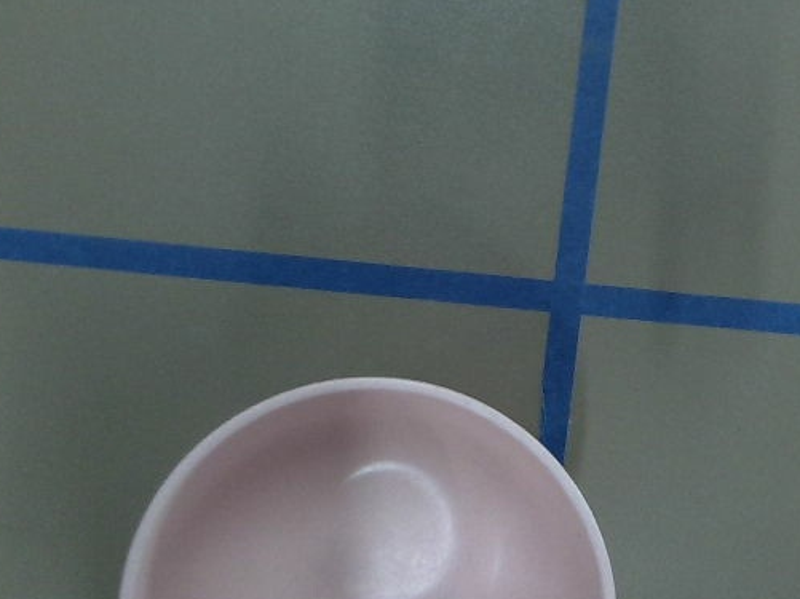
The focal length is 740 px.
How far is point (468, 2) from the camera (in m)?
0.232
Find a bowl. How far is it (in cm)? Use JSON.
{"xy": [363, 526], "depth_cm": 22.8}
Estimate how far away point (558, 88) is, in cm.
23.5
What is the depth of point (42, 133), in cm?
23.1
